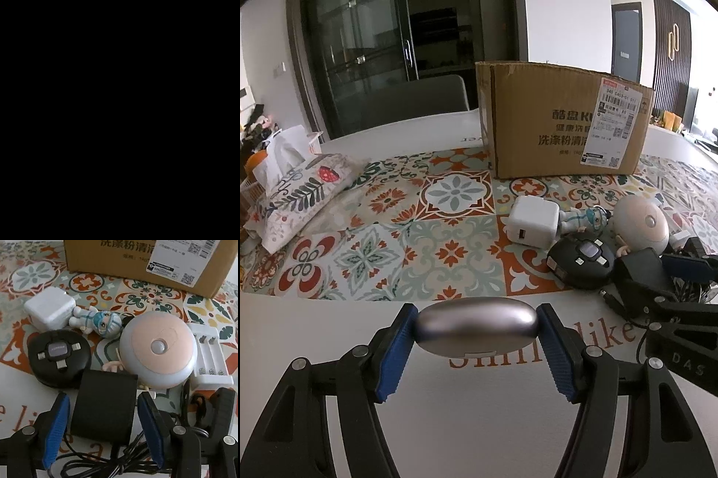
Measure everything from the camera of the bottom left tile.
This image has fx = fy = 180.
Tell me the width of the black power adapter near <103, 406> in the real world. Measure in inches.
1.6
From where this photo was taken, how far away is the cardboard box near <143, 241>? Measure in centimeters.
18.0
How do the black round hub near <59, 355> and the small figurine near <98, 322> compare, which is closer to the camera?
black round hub
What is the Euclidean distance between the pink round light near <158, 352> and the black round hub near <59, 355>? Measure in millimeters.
79
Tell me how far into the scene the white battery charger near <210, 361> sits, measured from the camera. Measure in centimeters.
16.2
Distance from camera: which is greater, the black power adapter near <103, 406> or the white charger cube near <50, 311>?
white charger cube
